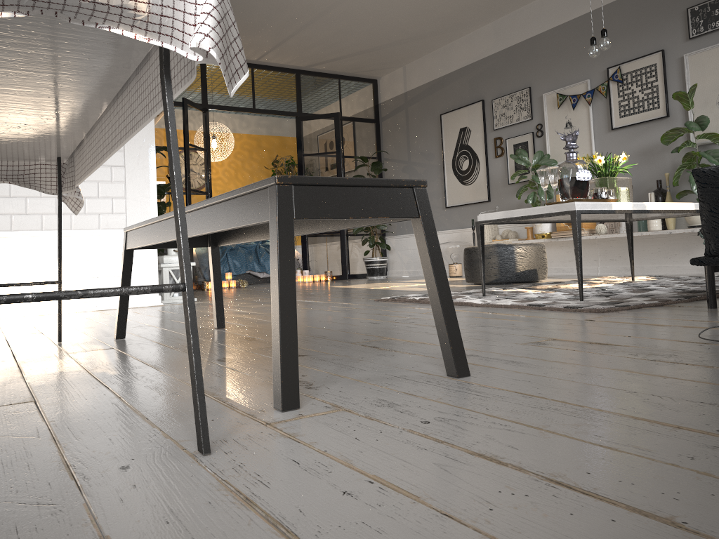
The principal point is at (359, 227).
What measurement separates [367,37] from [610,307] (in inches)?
226

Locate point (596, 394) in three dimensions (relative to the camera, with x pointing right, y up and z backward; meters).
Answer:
(0.44, -0.31, -1.16)

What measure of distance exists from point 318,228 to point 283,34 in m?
5.99

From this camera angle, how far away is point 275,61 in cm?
837

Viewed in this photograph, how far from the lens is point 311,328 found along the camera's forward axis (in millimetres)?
2612

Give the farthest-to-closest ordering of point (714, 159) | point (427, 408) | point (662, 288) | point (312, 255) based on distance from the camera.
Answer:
point (312, 255) → point (714, 159) → point (662, 288) → point (427, 408)

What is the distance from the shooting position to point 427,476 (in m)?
0.78

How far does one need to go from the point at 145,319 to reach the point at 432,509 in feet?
10.3

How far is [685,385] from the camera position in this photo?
120 cm

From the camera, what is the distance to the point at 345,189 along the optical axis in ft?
4.42

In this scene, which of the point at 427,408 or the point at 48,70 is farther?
the point at 48,70

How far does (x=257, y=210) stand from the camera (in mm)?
1346

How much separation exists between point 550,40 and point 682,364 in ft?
19.1

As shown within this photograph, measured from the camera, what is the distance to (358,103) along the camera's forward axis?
30.4 ft

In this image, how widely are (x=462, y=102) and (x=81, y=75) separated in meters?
6.77

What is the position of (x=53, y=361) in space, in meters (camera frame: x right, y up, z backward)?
(-0.99, -0.43, -2.01)

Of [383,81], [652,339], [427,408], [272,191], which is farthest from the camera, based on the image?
[383,81]

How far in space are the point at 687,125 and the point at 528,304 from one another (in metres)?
2.93

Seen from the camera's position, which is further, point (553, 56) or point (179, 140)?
point (179, 140)

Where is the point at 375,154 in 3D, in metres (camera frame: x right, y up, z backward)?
(0.24, 1.09, -9.36)

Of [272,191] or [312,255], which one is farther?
[312,255]

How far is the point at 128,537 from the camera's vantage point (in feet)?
2.12

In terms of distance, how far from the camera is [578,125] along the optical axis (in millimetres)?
6308
